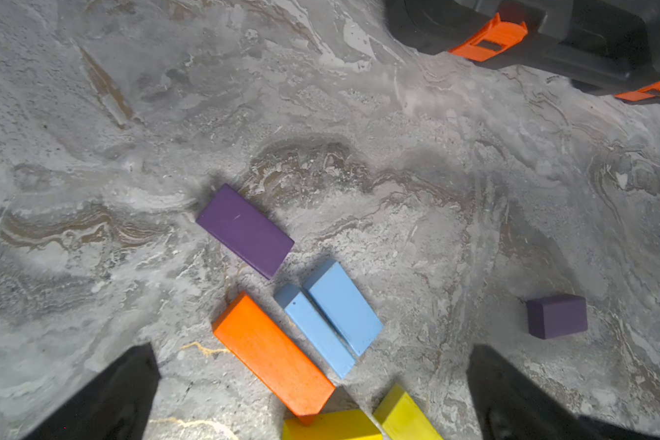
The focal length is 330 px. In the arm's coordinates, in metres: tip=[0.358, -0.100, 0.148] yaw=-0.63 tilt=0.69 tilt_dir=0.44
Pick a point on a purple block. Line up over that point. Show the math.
Purple block: at (228, 218)
Where the gripper would land: (237, 285)
Offset right in the image ≈ -0.008 m
Offset up in the image ≈ 0.042 m
Image right, in the arm's axes = (cos(yaw), sin(yaw)) = (cos(-0.63), sin(-0.63)) = (0.808, -0.589)
Image up, in the arm's axes = (-sin(yaw), cos(yaw)) = (0.589, 0.808)
Move = offset right × image right + offset up × image up = -0.008 × (0.808, -0.589) + 0.042 × (0.589, 0.808) = (0.018, 0.039) m
Target = tip + move = (0.358, -0.100) + (0.018, 0.039) = (0.376, -0.061) m
Length of the move = √(0.018² + 0.039²) = 0.043 m
Lined up before moving (within 0.02 m)? 0.043 ≥ 0.02, so no
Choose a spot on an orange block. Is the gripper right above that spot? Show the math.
Orange block: at (248, 333)
Where the gripper would land: (237, 285)
Offset right in the image ≈ 0.005 m
Offset up in the image ≈ -0.026 m
Image right, in the arm's axes = (cos(yaw), sin(yaw)) = (cos(-0.63), sin(-0.63)) = (0.808, -0.589)
Image up, in the arm's axes = (-sin(yaw), cos(yaw)) = (0.589, 0.808)
Move = offset right × image right + offset up × image up = 0.005 × (0.808, -0.589) + (-0.026) × (0.589, 0.808) = (-0.011, -0.024) m
Target = tip + move = (0.358, -0.100) + (-0.011, -0.024) = (0.347, -0.124) m
Length of the move = √((-0.011)² + (-0.024)²) = 0.026 m
Lined up (within 0.02 m)? 0.026 ≥ 0.02, so no
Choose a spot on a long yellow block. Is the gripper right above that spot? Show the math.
Long yellow block: at (399, 415)
Where the gripper would land: (237, 285)
Offset right in the image ≈ 0.117 m
Offset up in the image ≈ -0.093 m
Image right, in the arm's axes = (cos(yaw), sin(yaw)) = (cos(-0.63), sin(-0.63)) = (0.808, -0.589)
Image up, in the arm's axes = (-sin(yaw), cos(yaw)) = (0.589, 0.808)
Move = offset right × image right + offset up × image up = 0.117 × (0.808, -0.589) + (-0.093) × (0.589, 0.808) = (0.040, -0.144) m
Target = tip + move = (0.358, -0.100) + (0.040, -0.144) = (0.398, -0.244) m
Length of the move = √(0.040² + (-0.144)²) = 0.149 m
Lined up (within 0.02 m)? 0.149 ≥ 0.02, so no
